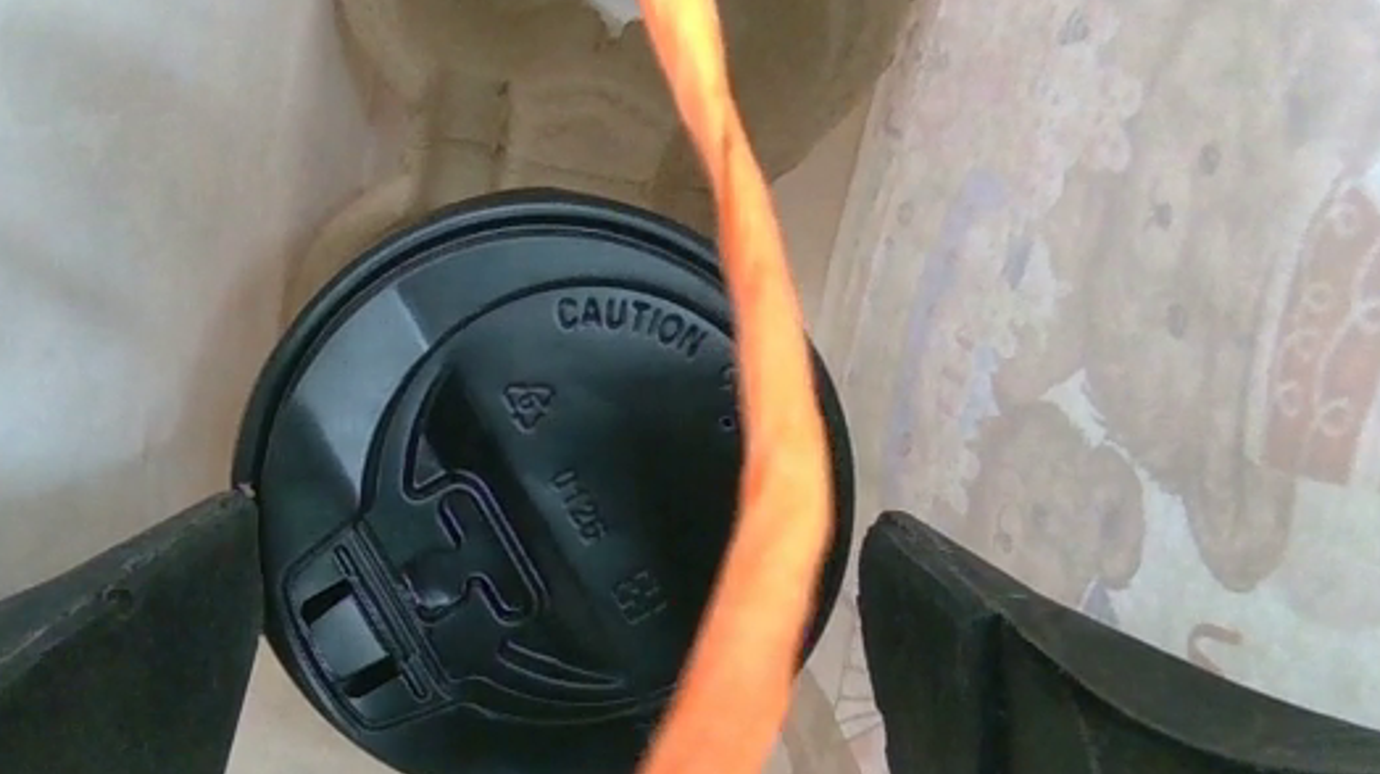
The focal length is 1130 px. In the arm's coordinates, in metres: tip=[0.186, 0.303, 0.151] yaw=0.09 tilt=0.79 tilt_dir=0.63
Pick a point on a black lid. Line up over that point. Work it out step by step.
Black lid: pixel (538, 462)
Going straight down, the gripper lands at: (557, 525)
Gap right in the picture: about -0.002 m
Gap up in the picture: about 0.010 m
Picture right, in the arm's axes = (cos(yaw), sin(yaw)) = (cos(0.09), sin(0.09)) = (0.996, 0.090)
Picture up, in the arm's axes = (-sin(yaw), cos(yaw)) = (-0.090, 0.996)
Move = gap right * picture right + gap up * picture up = -0.002 * (0.996, 0.090) + 0.010 * (-0.090, 0.996) = (-0.003, 0.010) m
New position = tip + move = (0.186, 0.303) + (-0.003, 0.010) = (0.183, 0.313) m
Distance to move = sqrt((-0.003)^2 + 0.010^2) = 0.010 m
Lined up before moving (within 0.02 m)? 0.010 < 0.02, so yes
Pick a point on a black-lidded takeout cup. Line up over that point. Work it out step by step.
Black-lidded takeout cup: pixel (472, 448)
Going straight down, the gripper lands at: (557, 525)
Gap right in the picture: about -0.008 m
Gap up in the picture: about 0.013 m
Picture right, in the arm's axes = (cos(yaw), sin(yaw)) = (cos(0.09), sin(0.09)) = (0.996, 0.090)
Picture up, in the arm's axes = (-sin(yaw), cos(yaw)) = (-0.090, 0.996)
Move = gap right * picture right + gap up * picture up = -0.008 * (0.996, 0.090) + 0.013 * (-0.090, 0.996) = (-0.009, 0.012) m
New position = tip + move = (0.186, 0.303) + (-0.009, 0.012) = (0.177, 0.315) m
Distance to move = sqrt((-0.009)^2 + 0.012^2) = 0.015 m
Lined up before moving (within 0.02 m)? 0.015 < 0.02, so yes
